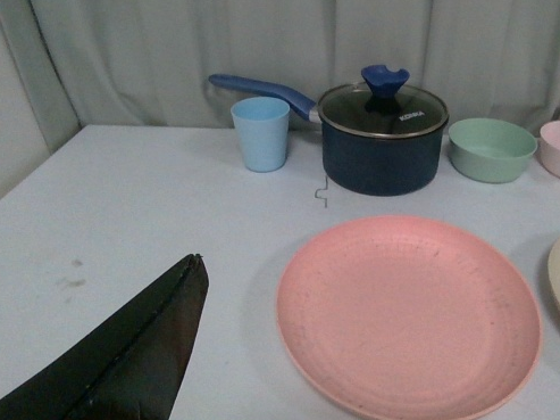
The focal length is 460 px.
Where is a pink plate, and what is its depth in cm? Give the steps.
Position in the image: (411, 322)
Edges: (278, 321), (540, 321)
Size in pixels = 540 - 278 = 262 px
Real size ≈ 22.1 cm
Distance from the camera = focal length · real size / size in pixels = 460 · 22.1 / 262 = 38.8 cm
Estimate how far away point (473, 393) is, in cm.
35.0
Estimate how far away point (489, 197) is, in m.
0.590
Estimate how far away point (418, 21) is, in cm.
59.6
